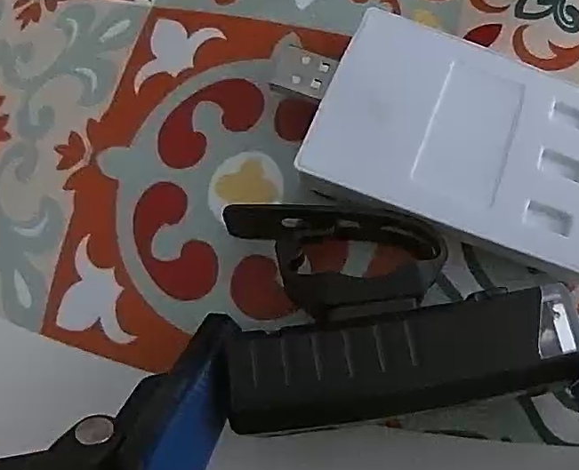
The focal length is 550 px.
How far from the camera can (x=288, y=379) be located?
0.102 m

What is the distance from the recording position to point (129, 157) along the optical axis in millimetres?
143

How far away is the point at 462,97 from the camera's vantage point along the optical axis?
121 mm

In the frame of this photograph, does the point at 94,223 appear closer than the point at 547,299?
No

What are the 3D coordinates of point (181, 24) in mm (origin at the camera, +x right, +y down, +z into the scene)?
(-34, -61, 152)

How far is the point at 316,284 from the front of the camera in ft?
0.370

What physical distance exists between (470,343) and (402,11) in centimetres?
9.9

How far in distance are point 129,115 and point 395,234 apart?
3.15 inches

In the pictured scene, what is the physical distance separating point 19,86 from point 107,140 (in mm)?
41

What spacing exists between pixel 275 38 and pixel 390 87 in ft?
0.141

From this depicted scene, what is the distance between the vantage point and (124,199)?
14.1 cm

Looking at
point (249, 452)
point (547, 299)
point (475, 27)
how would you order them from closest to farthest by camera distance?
point (547, 299) → point (249, 452) → point (475, 27)

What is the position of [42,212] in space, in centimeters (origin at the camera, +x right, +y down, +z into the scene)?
(-7.0, -0.5, 14.2)

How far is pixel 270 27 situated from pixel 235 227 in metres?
0.061

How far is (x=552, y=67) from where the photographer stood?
13.8 cm

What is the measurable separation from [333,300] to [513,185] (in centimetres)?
4.8

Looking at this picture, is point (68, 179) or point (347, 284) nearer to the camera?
point (347, 284)

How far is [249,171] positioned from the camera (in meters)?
0.139

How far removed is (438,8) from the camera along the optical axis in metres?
0.146

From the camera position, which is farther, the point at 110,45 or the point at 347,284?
the point at 110,45

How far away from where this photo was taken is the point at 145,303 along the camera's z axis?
0.134 meters

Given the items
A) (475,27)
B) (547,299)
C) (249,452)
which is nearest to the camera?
(547,299)

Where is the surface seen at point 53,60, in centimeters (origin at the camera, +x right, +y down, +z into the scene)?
(-7.6, -5.1, 15.4)
